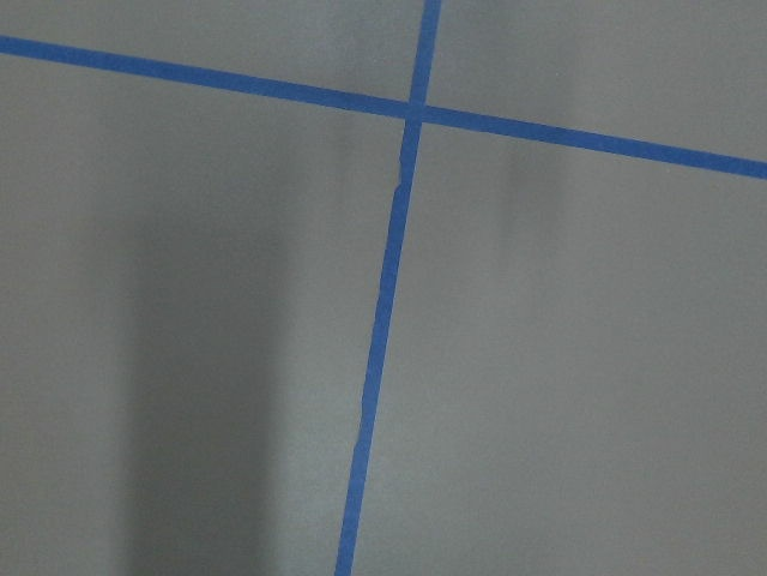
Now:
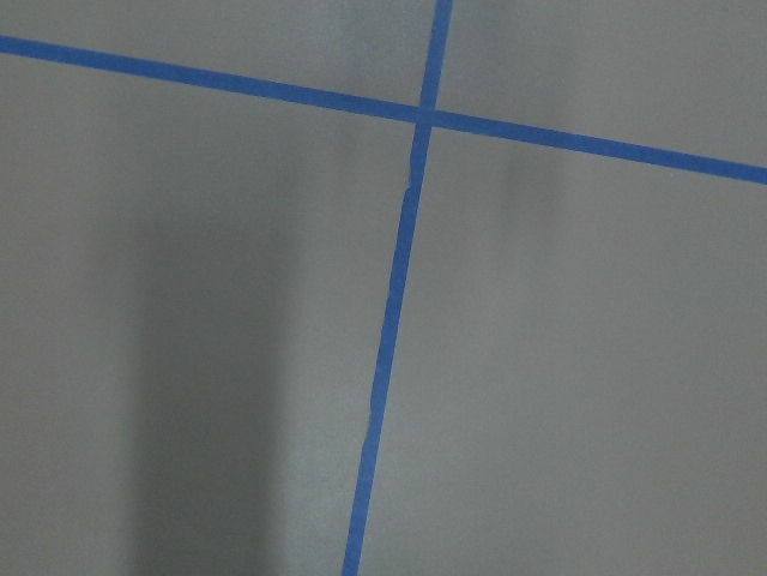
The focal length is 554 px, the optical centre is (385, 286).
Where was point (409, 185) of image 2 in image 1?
[399, 182]
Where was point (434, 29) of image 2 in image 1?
[424, 22]
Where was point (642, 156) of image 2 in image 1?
[638, 151]
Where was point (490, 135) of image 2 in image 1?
[482, 130]
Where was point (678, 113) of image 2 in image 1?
[674, 107]
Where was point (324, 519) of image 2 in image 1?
[315, 522]
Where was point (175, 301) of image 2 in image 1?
[161, 303]
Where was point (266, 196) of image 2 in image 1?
[253, 194]
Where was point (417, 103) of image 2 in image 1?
[407, 99]
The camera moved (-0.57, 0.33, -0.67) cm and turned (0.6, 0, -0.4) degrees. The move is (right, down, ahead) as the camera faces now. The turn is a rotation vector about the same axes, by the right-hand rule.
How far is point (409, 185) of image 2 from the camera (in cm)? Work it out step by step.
In image 1: (399, 182)
Lens distortion: small
Corrected for the turn = (399, 182) rotated by (-0.6, 0, 0.4) degrees = (400, 188)
Parallax in x = 400 - 409 = -9 px, too small to triangulate
Estimated depth ~ 33.9 cm
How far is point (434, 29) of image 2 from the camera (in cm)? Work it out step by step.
In image 1: (424, 22)
Lens distortion: small
Corrected for the turn = (424, 22) rotated by (-0.6, 0, 0.4) degrees = (426, 29)
Parallax in x = 426 - 434 = -8 px, too small to triangulate
Estimated depth ~ 33.4 cm
